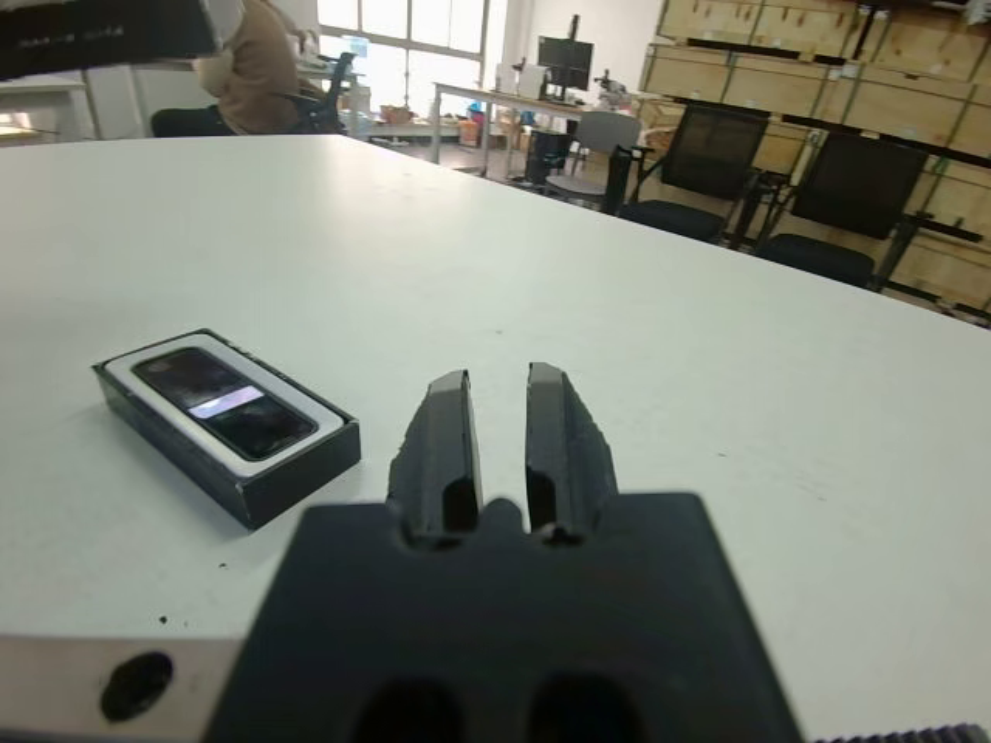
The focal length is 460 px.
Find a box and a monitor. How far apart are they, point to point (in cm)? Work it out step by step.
Box: at (256, 488), depth ~ 15.2 cm
Monitor: at (569, 58), depth ~ 317.5 cm
Gap across the image ~ 243.4 cm
Depth gap = 317.5 - 15.2 = 302.3 cm
Total distance = sqrt(gap across the image**2 + depth gap**2) = sqrt(243.4**2 + 302.3**2) = 388.1 cm
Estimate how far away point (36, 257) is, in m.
0.307
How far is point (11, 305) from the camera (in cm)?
25.4
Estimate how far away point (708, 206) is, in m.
2.323
